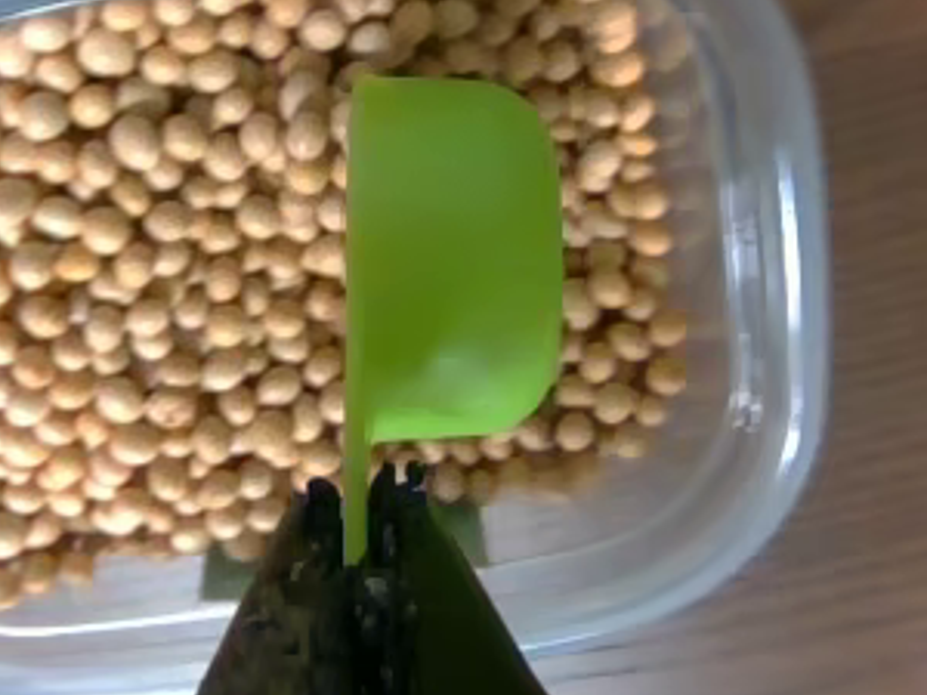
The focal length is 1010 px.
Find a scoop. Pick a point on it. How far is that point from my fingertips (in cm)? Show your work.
Where the fingertips would meet: pixel (328, 585), depth ~ 9.5 cm
Scoop: pixel (452, 165), depth ~ 10.8 cm
Ahead = object depth - fingertip depth = 10.8 - 9.5 = 1.3 cm
Right of the fingertips ~ 1.3 cm
Down from the fingertips ~ -4.0 cm
Straight-line distance = sqrt(ahead**2 + right**2 + down**2) = sqrt(1.3**2 + 1.3**2 + (-4.0)**2) = 4.4 cm
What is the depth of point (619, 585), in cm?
14.9
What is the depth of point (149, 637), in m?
0.165
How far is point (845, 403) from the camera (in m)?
0.220
